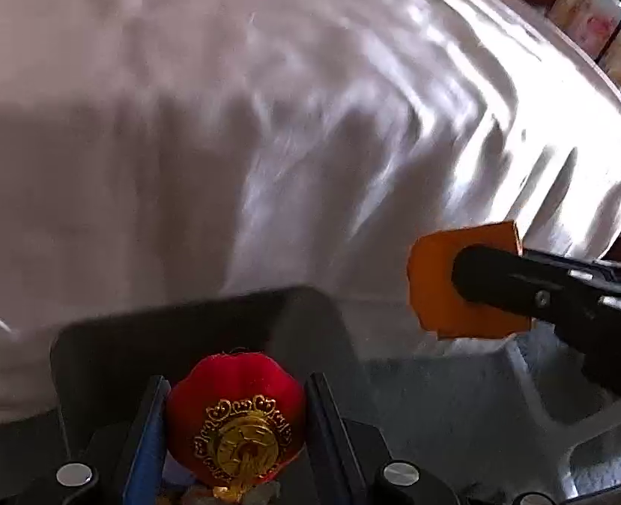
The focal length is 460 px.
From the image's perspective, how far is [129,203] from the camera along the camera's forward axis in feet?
0.638

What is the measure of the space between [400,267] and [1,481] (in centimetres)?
40.2

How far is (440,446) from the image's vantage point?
53.4 centimetres

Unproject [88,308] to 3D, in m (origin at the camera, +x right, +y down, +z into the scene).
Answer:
(-0.127, 0.032, 0.242)

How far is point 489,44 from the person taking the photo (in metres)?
0.332

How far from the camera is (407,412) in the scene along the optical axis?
0.549 m

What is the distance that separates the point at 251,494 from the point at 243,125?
1.164 feet

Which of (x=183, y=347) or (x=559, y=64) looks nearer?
(x=183, y=347)

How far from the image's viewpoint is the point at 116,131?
0.537 ft

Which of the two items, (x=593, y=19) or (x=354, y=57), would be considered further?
(x=593, y=19)

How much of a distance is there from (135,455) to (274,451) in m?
0.035

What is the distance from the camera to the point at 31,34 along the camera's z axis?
15.6 cm

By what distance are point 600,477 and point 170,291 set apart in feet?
2.440

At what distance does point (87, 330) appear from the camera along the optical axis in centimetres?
25.3

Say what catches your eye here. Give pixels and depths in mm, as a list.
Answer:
- small red lantern ornament [237,427]: 98 mm
- pink cloth [164,90]: 163 mm
- dark open trash bin [198,330]: 310 mm
- orange paper [445,288]: 156 mm

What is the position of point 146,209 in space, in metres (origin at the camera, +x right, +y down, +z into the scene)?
(-0.075, -0.020, 0.202)

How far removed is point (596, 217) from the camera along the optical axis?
37.7 cm

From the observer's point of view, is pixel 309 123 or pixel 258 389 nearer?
pixel 258 389
